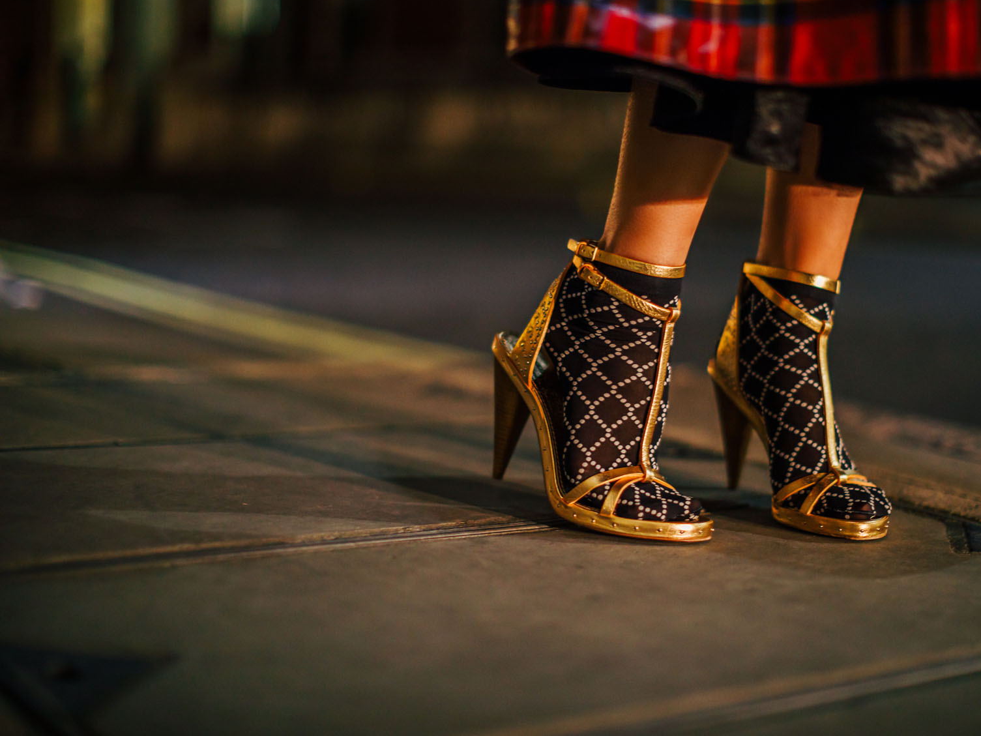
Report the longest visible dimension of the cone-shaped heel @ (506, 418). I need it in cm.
~9.5 centimetres

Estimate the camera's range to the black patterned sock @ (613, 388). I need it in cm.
~132.8 centimetres

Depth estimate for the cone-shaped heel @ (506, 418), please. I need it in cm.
~143.1 centimetres

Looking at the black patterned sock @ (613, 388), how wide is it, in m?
~0.084 metres

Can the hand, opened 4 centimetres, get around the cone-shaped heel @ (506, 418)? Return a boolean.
true

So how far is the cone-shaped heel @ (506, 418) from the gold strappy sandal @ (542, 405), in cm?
~7.7 centimetres

